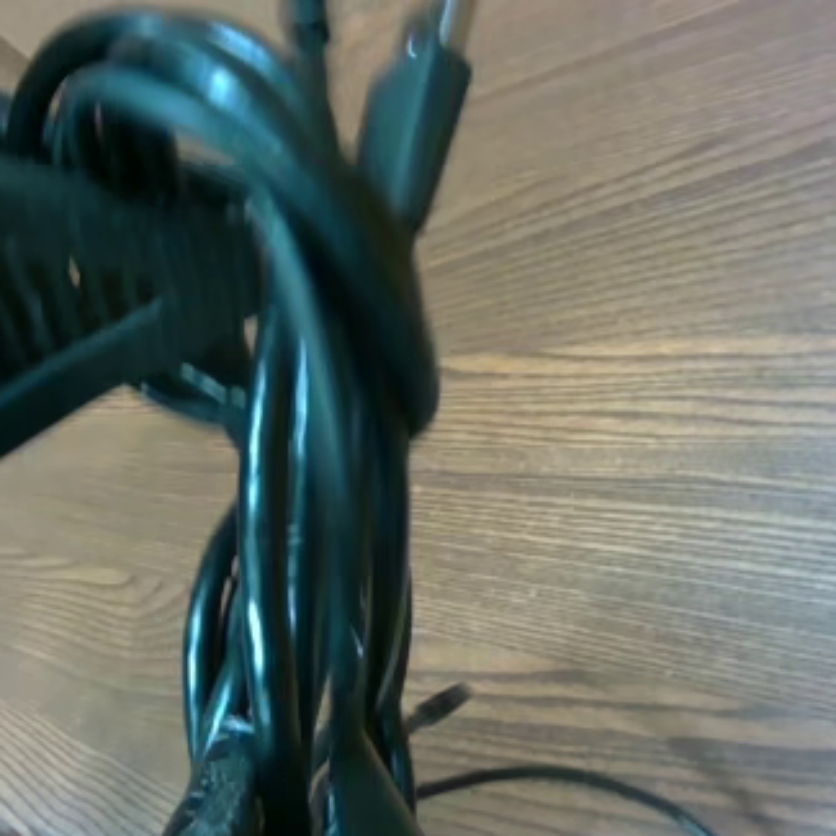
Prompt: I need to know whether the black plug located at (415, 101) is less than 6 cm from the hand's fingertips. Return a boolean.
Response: False

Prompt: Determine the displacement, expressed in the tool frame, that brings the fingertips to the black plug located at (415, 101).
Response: 1.1 cm to the right, 6.9 cm up and 3.5 cm forward

